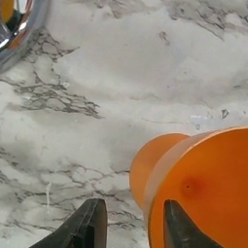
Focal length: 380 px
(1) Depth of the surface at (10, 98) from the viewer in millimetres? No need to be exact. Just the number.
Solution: 311
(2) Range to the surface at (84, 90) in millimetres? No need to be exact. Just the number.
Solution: 314
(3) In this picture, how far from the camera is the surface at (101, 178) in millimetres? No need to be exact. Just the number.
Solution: 312
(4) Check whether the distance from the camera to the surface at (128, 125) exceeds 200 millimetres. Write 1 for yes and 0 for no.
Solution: 1
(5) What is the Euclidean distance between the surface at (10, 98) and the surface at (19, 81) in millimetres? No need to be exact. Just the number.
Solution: 16
